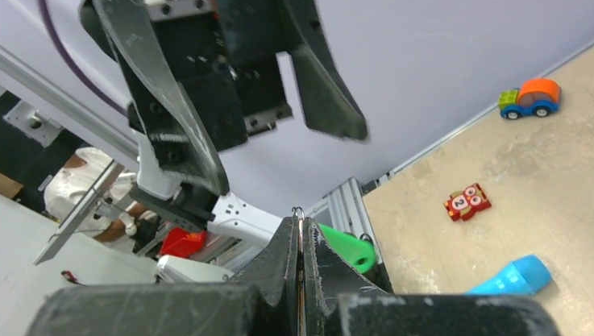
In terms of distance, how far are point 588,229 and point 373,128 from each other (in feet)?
1.44

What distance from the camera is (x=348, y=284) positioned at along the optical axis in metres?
0.08

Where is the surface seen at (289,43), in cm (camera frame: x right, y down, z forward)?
(-0.4, -7.8, 22.3)

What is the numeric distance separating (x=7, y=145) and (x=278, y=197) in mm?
746

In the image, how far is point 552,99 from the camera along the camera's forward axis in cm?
60.4

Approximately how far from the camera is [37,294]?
225.4 cm

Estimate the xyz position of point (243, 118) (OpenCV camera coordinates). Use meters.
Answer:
(-0.036, -0.033, 0.239)

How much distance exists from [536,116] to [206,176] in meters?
0.69

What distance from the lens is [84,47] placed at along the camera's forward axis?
670 mm

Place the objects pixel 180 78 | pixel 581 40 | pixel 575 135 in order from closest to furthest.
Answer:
pixel 180 78 → pixel 575 135 → pixel 581 40

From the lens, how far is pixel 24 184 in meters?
0.98

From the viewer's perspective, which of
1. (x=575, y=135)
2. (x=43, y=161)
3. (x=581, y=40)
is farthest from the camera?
(x=43, y=161)

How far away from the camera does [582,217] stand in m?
0.49

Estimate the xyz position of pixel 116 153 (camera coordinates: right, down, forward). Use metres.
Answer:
(-0.399, -0.031, 0.780)

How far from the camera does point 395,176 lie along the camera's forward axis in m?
0.79

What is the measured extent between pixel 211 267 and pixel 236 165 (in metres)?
0.29

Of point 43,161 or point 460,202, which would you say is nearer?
point 460,202

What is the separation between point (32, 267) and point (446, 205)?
8.938 ft

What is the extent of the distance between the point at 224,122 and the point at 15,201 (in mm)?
3073

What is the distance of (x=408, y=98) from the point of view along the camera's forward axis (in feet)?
2.48

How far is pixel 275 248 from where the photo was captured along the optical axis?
0.10 meters

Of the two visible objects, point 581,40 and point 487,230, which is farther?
point 581,40

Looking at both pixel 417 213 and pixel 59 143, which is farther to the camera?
pixel 59 143
